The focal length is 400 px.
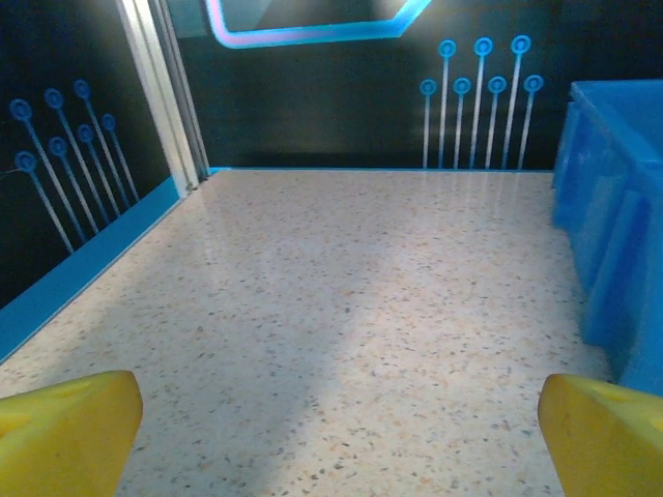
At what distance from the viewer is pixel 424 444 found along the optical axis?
197 mm

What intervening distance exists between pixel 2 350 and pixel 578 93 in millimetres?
486

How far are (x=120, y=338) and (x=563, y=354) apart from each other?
0.287 m

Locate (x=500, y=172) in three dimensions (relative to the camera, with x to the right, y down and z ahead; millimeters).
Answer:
(190, -85, 451)

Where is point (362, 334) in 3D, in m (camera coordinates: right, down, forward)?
(0.020, 0.057, 0.263)

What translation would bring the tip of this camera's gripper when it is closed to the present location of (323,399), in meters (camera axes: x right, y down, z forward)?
(-0.006, 0.050, 0.131)

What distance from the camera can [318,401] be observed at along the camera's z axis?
224 mm

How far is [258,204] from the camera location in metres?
0.438

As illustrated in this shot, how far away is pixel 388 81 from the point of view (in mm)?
463

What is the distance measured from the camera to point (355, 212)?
402 mm

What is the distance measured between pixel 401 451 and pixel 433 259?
16.5 centimetres

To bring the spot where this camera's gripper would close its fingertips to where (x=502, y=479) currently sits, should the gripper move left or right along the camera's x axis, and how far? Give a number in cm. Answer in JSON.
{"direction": "right", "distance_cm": 7.6}

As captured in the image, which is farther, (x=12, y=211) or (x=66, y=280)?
(x=66, y=280)

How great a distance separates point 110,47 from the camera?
43.2 centimetres

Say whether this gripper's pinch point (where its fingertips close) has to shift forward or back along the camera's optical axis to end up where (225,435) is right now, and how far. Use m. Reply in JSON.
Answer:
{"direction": "forward", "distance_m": 0.118}

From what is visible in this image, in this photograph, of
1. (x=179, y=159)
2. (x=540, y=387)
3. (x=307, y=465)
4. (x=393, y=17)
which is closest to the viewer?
(x=307, y=465)

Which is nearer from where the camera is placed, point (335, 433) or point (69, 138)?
point (335, 433)

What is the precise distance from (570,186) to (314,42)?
31.4cm

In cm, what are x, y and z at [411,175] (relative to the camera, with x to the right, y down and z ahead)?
(9.2, -8.3, 46.5)

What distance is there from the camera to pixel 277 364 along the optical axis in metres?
0.248

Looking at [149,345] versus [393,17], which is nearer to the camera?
[149,345]

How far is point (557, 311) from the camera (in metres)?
0.264

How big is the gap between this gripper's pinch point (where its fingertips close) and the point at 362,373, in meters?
0.150

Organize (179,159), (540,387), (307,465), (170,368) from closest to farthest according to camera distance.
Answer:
1. (307,465)
2. (540,387)
3. (170,368)
4. (179,159)

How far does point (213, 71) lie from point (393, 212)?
297 mm

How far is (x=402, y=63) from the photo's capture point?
0.450 m

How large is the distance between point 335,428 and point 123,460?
13.8cm
